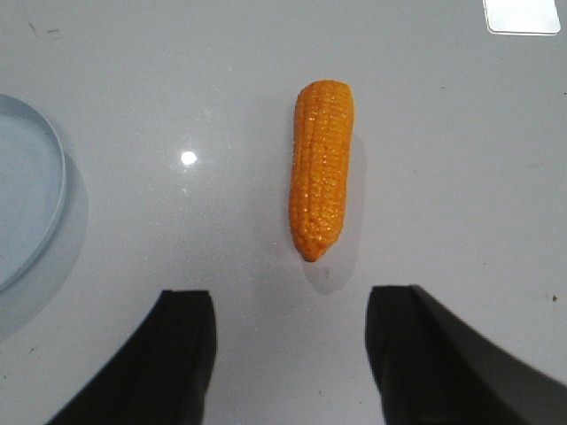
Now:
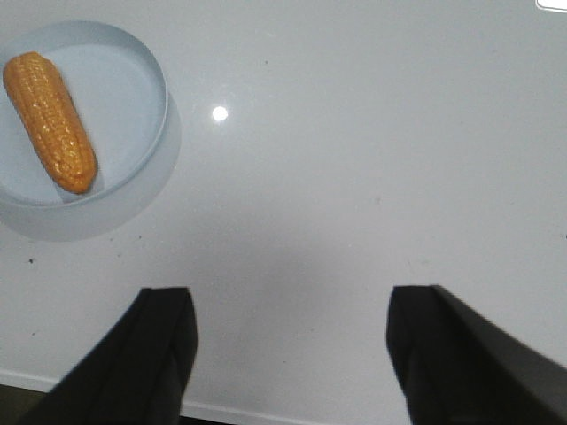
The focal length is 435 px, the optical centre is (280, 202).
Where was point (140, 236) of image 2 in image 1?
[33, 352]
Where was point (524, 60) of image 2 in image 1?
[480, 92]
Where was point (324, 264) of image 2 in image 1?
[269, 364]
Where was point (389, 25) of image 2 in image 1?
[325, 65]
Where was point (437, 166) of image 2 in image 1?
[394, 224]
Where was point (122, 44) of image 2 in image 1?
[16, 113]
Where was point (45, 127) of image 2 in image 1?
out of view
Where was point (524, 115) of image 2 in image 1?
[488, 154]
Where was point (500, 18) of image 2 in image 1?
[448, 47]
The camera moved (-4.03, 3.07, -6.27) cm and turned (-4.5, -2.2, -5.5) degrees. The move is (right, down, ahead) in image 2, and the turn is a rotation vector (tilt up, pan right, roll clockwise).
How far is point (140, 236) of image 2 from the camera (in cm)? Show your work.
Same point in image 1: (33, 352)
Lens distortion: small
With the camera's turn undone = (33, 352) rotated by (4.5, 2.2, 5.5) degrees = (49, 290)
Shift in x = 49 - 140 = -91 px
Pixels from centre = 49 - 280 = -231 px
Depth = (focal length × move right - pixels from centre × move ahead) / shift = (435 × (-4.03) - (-231) × (-6.27)) / (-91) = (-1753.05 - 1448.37) / (-91) = -3201.42 / (-91) = 35.2 cm
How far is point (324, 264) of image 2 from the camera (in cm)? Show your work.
Same point in image 1: (269, 364)
Lens distortion: small
With the camera's turn undone = (269, 364) rotated by (4.5, 2.2, 5.5) degrees = (272, 325)
Shift in y = 325 - 264 = 61 px
Pixels from centre = 325 - 202 = 123 px
Depth = (focal length × move down - pixels from centre × move ahead) / shift = (435 × 3.07 - 123 × (-6.27)) / 61 = (1335.45 - (-771.21)) / 61 = 2106.66 / 61 = 34.5 cm
